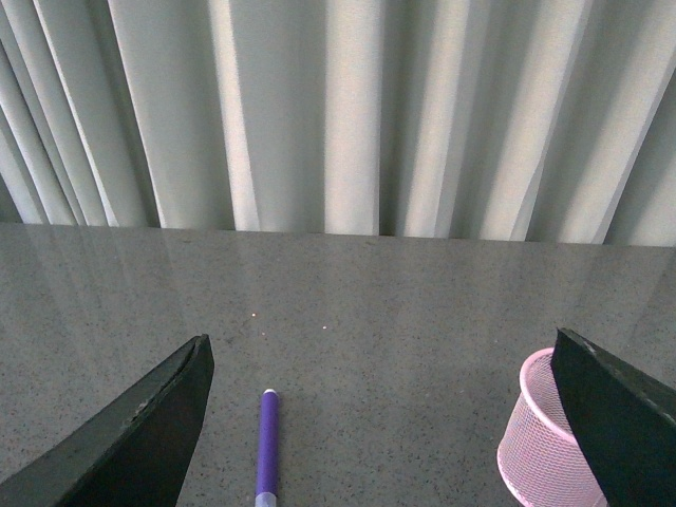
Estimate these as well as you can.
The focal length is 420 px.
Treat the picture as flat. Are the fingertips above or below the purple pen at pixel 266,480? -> above
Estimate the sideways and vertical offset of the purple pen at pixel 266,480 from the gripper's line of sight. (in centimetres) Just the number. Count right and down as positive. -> (-6.3, 23.8)
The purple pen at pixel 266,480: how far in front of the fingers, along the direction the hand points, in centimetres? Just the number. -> 11.7
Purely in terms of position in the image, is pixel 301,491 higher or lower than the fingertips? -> lower
